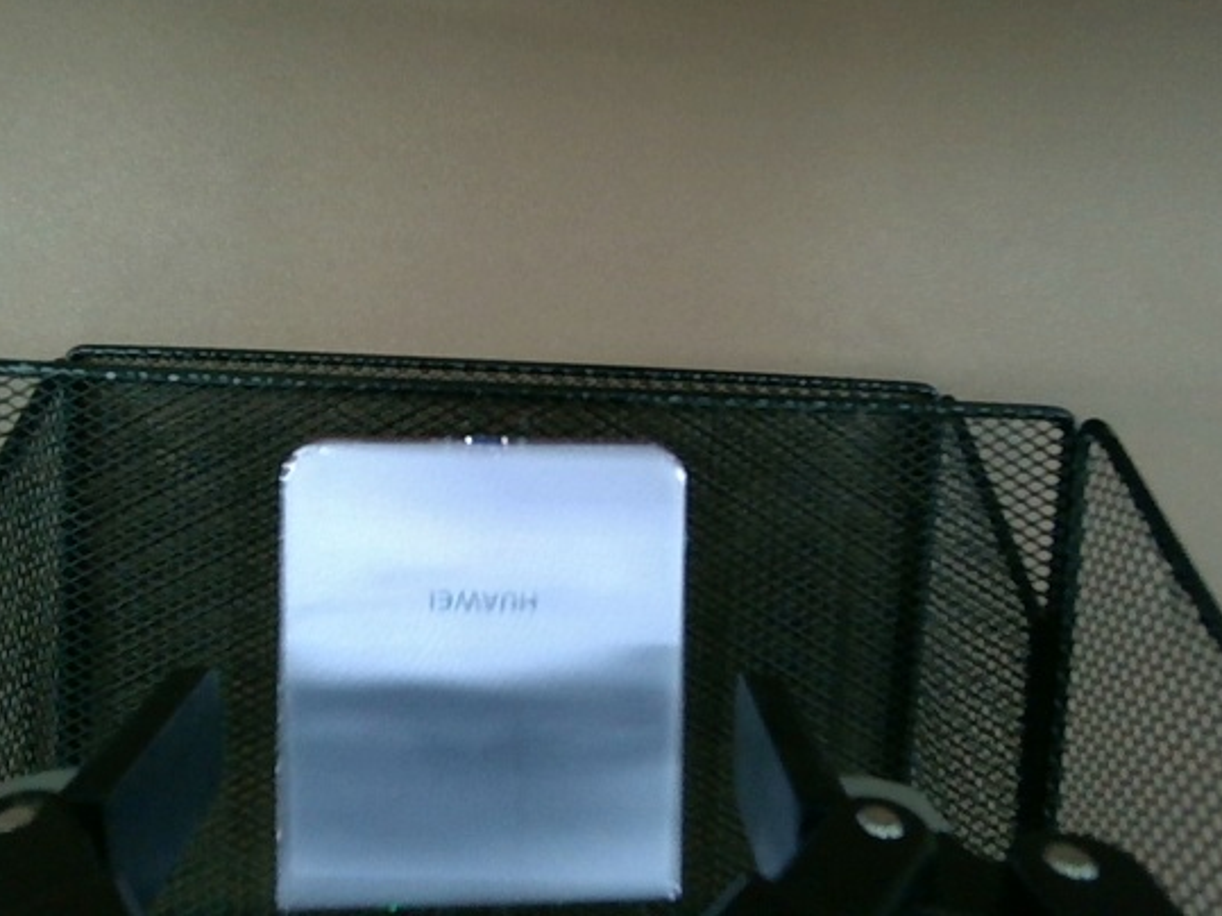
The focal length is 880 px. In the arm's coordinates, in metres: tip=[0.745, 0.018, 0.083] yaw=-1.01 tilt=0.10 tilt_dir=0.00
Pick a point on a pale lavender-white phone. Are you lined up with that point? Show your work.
Pale lavender-white phone: pixel (484, 672)
Spot straight below the gripper: (485, 694)
Error right in the picture ≈ -0.001 m
Error up in the picture ≈ 0.008 m
Picture right, in the arm's axes = (cos(yaw), sin(yaw)) = (cos(-1.01), sin(-1.01)) = (0.532, -0.847)
Picture up, in the arm's axes = (-sin(yaw), cos(yaw)) = (0.847, 0.532)
Move = error right · picture right + error up · picture up = -0.001 · (0.532, -0.847) + 0.008 · (0.847, 0.532) = (0.006, 0.005) m
Target = tip + move = (0.745, 0.018) + (0.006, 0.005) = (0.751, 0.023) m
Length of the move = √(0.006² + 0.005²) = 0.008 m
Lined up (within 0.02 m)? 0.008 < 0.02, so yes
